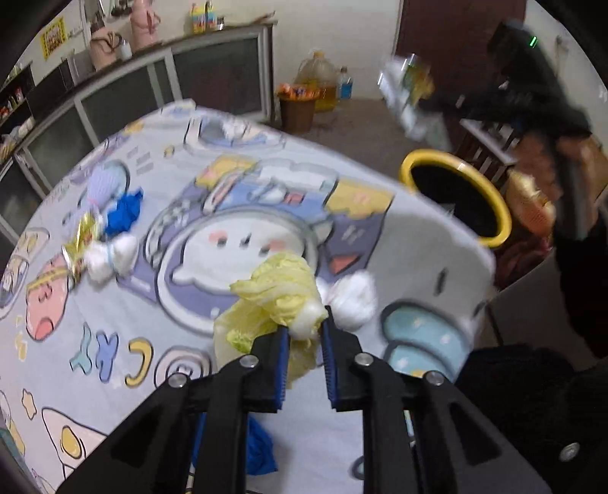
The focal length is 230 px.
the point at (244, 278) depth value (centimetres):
22.4
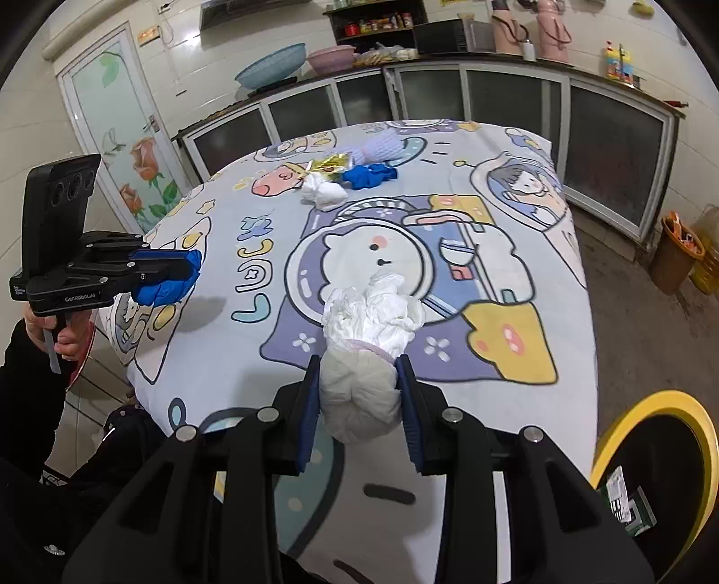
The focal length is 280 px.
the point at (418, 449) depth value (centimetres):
7.1
